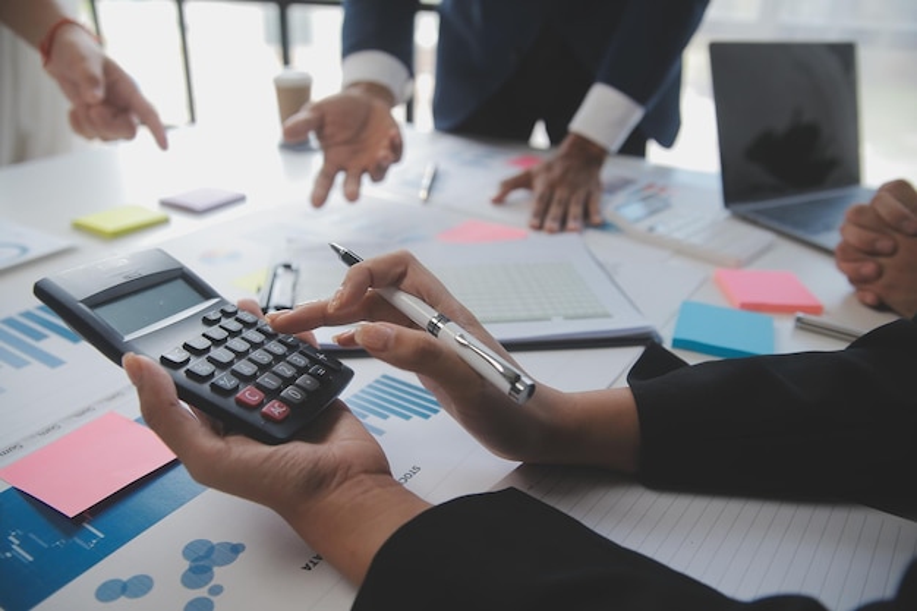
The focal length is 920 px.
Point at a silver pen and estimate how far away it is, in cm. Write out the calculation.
Position in the image: (454, 337)
Edges: (328, 245), (531, 396)
Size in the image = sqrt((531 - 328)^2 + (396 - 245)^2) = 253 px
Actual size ≈ 12.6 cm
Depth = focal length * actual size / size in the image = 920 * 12.6 / 253 = 45.8 cm
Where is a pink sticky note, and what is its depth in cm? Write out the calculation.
Position in the image: (766, 290)
Edges: (714, 277), (823, 306)
Size in the image = sqrt((823 - 714)^2 + (306 - 277)^2) = 113 px
Actual size ≈ 8.4 cm
Depth = focal length * actual size / size in the image = 920 * 8.4 / 113 = 68.4 cm
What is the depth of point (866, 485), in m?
0.490
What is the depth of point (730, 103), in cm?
83.0
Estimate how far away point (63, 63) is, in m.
0.849
